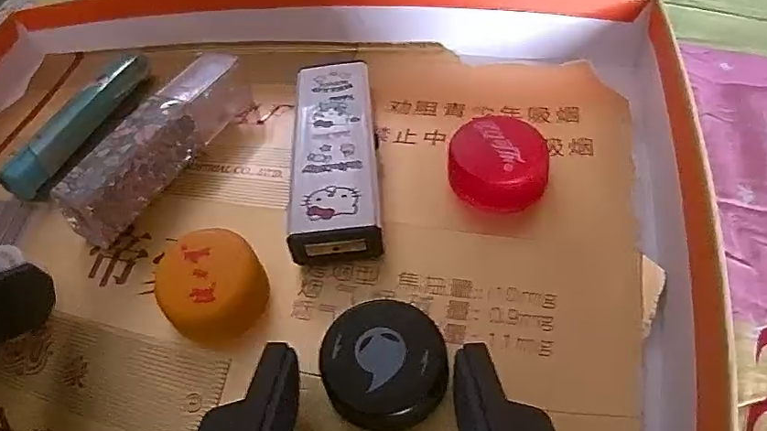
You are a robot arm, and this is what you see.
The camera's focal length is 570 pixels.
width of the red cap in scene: 2.8 cm.
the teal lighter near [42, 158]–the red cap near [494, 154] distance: 15.8 cm.
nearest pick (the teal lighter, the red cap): The red cap.
